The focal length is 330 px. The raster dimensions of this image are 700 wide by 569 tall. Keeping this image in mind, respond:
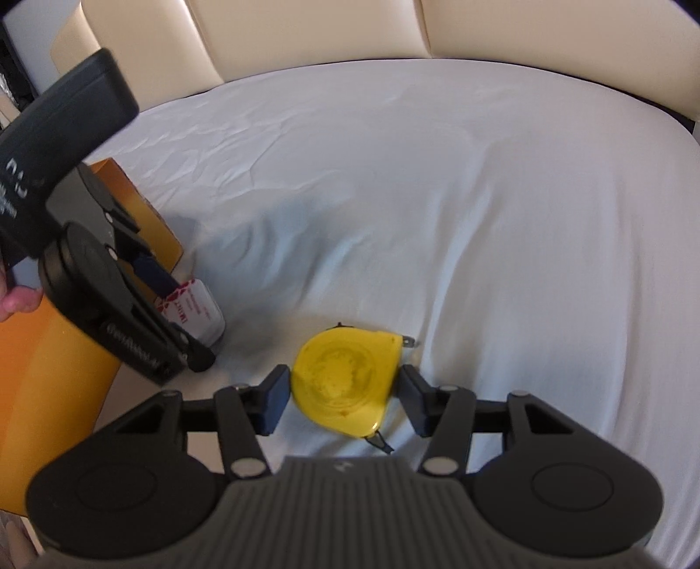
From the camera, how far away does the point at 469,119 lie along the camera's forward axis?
10.60 inches

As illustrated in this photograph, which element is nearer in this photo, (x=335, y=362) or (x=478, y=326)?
(x=335, y=362)

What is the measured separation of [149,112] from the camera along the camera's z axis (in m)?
0.710

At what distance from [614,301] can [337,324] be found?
0.538ft

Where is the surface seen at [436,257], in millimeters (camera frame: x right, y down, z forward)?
(52, -23, 190)

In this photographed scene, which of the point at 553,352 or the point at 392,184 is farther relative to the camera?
the point at 392,184

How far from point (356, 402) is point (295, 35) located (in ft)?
1.939

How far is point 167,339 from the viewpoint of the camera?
0.136 m

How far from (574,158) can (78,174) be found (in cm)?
36.1

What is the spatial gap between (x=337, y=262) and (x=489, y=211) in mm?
107

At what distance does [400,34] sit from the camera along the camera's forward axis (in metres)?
0.376

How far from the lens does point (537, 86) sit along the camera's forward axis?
0.290 metres

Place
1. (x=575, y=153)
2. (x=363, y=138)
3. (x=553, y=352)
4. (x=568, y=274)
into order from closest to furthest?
(x=553, y=352)
(x=568, y=274)
(x=575, y=153)
(x=363, y=138)

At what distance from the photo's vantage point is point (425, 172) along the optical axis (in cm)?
23.7

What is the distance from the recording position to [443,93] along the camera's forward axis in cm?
31.1

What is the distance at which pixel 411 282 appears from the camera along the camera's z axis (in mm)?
185

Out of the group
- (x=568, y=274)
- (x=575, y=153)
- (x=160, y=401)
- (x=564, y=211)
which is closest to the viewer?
(x=160, y=401)

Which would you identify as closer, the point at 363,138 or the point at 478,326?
the point at 478,326

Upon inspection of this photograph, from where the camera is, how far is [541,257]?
0.561ft

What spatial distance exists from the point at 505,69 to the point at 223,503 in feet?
1.636

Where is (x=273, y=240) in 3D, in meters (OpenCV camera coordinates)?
(-0.055, -0.041, 0.237)

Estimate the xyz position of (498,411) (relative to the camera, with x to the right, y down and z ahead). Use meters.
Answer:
(0.043, 0.033, 0.082)

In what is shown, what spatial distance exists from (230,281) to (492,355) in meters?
0.177
